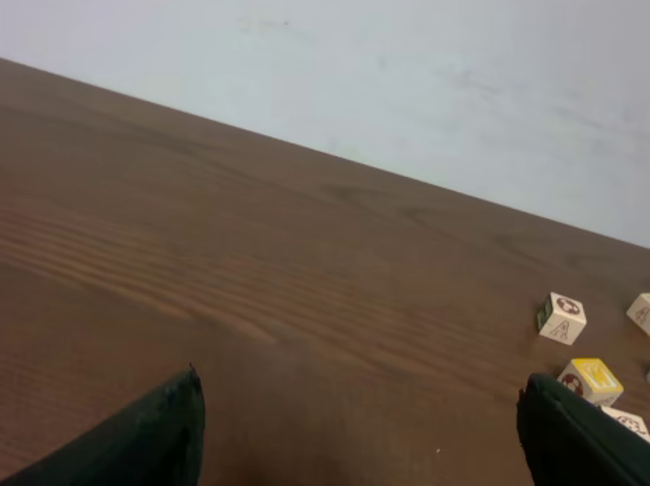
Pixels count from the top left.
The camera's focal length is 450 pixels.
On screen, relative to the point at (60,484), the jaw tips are higher.
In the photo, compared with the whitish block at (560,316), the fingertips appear lower.
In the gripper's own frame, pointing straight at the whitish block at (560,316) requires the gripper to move down.
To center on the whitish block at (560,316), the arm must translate right.
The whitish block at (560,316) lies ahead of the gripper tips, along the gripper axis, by 24.5 centimetres.
